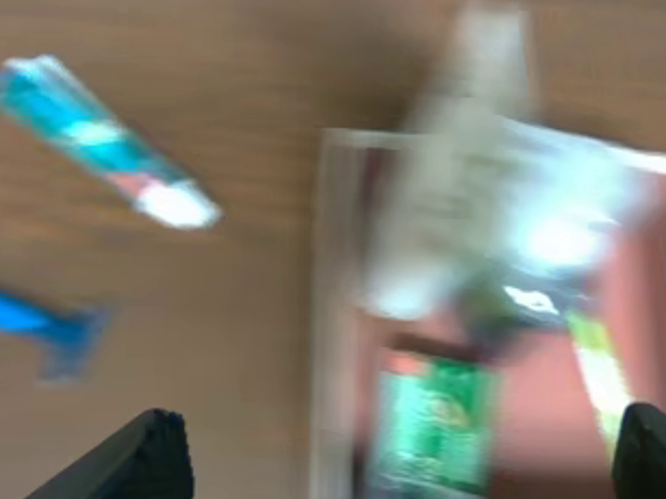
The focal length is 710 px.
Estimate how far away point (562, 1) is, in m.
0.501
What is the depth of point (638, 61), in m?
0.490
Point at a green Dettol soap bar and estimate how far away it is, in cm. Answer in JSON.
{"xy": [434, 398], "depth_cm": 34.7}
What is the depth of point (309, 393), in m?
0.370
